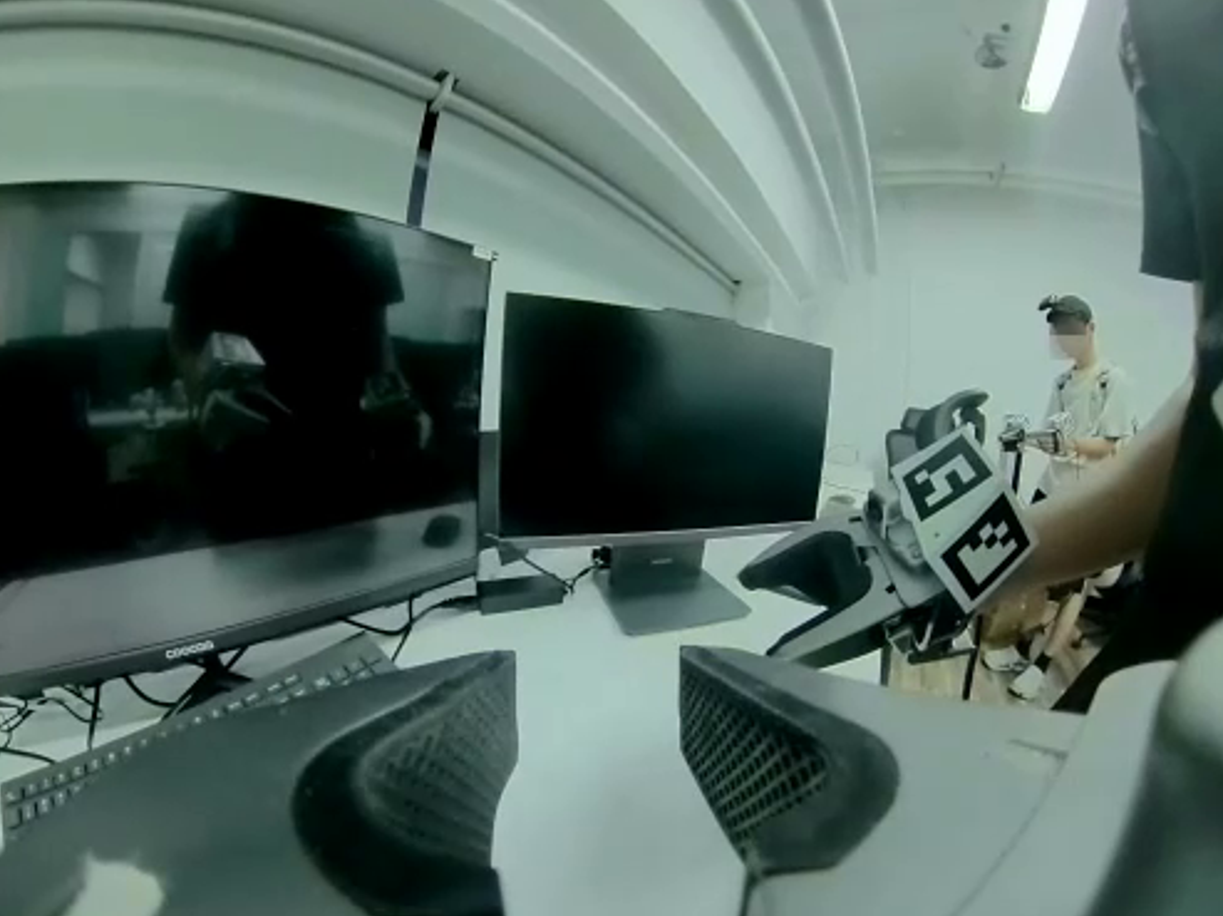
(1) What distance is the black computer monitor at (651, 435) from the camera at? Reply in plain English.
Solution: Seen from the camera, the black computer monitor at (651, 435) lies at a depth of 50.2 cm.
